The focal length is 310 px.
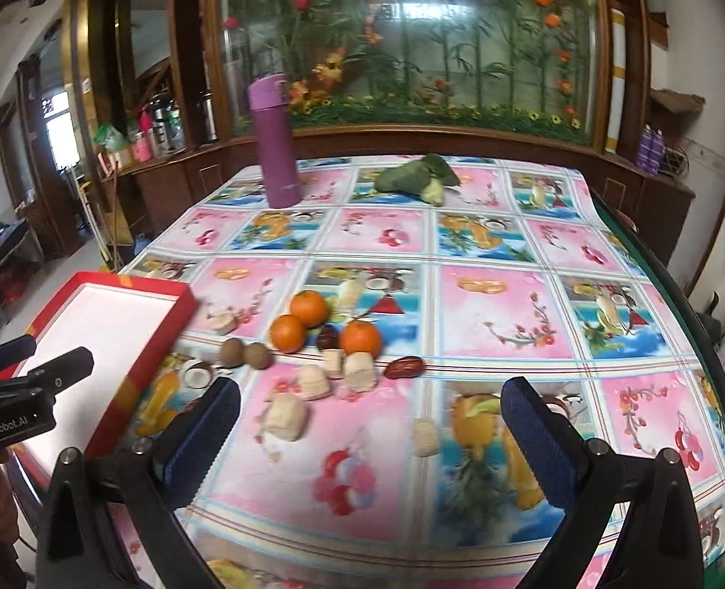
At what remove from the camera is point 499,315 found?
0.277 meters

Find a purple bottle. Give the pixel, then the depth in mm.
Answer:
[275, 142], 435 mm

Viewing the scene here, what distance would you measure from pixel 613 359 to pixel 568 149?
1.250 meters

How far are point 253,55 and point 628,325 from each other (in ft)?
5.515

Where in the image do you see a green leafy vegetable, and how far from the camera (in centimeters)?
[416, 175], 46.8 centimeters

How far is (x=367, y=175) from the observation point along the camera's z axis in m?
0.564

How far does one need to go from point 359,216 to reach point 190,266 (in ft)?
0.852

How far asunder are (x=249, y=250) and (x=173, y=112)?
1.645 metres

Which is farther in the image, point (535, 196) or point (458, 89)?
point (458, 89)

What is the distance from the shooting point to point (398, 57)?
3.420 ft

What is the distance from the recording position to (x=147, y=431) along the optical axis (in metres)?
0.195

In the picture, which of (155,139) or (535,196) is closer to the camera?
(535,196)

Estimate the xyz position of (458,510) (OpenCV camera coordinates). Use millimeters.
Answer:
(57, 132, 148)

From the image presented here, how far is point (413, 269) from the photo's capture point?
13.39 inches

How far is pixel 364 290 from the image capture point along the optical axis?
1.045ft

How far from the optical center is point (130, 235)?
172.1cm

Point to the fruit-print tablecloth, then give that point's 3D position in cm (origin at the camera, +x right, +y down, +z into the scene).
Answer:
(499, 313), at (13.2, 1.8, 27.9)

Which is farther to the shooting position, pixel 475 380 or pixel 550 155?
pixel 550 155

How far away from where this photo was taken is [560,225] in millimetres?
418

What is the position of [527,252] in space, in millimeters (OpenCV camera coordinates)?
(214, -55, 361)
